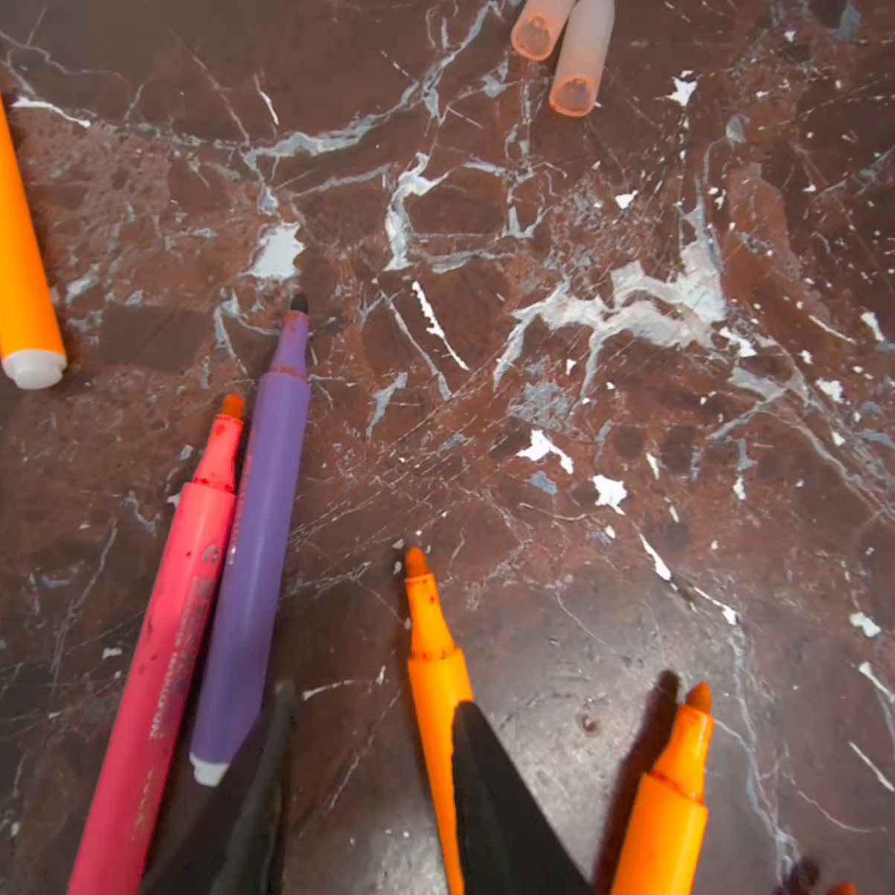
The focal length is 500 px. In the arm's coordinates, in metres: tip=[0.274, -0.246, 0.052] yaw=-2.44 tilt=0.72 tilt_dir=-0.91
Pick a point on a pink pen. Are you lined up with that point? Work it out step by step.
Pink pen: at (133, 796)
Going straight down, the gripper lands at: (363, 687)
Error right in the picture ≈ -0.056 m
Error up in the picture ≈ -0.020 m
Picture right, in the arm's axes = (cos(yaw), sin(yaw)) = (cos(-2.44), sin(-2.44)) = (-0.764, -0.645)
Picture up, in the arm's axes = (-sin(yaw), cos(yaw)) = (0.645, -0.764)
Move = error right · picture right + error up · picture up = -0.056 · (-0.764, -0.645) + (-0.020) · (0.645, -0.764) = (0.030, 0.051) m
Target = tip + move = (0.274, -0.246) + (0.030, 0.051) = (0.304, -0.195) m
Distance to move = √(0.030² + 0.051²) = 0.059 m
Lined up (within 0.02 m)? 0.059 ≥ 0.02, so no
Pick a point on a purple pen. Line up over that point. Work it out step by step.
Purple pen: at (233, 685)
Going straight down, the gripper lands at: (363, 687)
Error right in the picture ≈ -0.033 m
Error up in the picture ≈ 0.003 m
Picture right, in the arm's axes = (cos(yaw), sin(yaw)) = (cos(-2.44), sin(-2.44)) = (-0.764, -0.645)
Picture up, in the arm's axes = (-sin(yaw), cos(yaw)) = (0.645, -0.764)
Move = error right · picture right + error up · picture up = -0.033 · (-0.764, -0.645) + 0.003 · (0.645, -0.764) = (0.027, 0.019) m
Target = tip + move = (0.274, -0.246) + (0.027, 0.019) = (0.301, -0.227) m
Distance to move = √(0.027² + 0.019²) = 0.033 m
Lined up already (within 0.02 m)? 0.033 ≥ 0.02, so no
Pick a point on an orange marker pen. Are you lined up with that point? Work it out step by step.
Orange marker pen: at (24, 318)
Going straight down, the gripper lands at: (363, 687)
Error right in the picture ≈ -0.096 m
Error up in the picture ≈ 0.094 m
Picture right, in the arm's axes = (cos(yaw), sin(yaw)) = (cos(-2.44), sin(-2.44)) = (-0.764, -0.645)
Picture up, in the arm's axes = (-sin(yaw), cos(yaw)) = (0.645, -0.764)
Move = error right · picture right + error up · picture up = -0.096 · (-0.764, -0.645) + 0.094 · (0.645, -0.764) = (0.134, -0.010) m
Target = tip + move = (0.274, -0.246) + (0.134, -0.010) = (0.408, -0.256) m
Distance to move = √(0.134² + (-0.010)²) = 0.134 m
Lined up (within 0.02 m)? 0.134 ≥ 0.02, so no
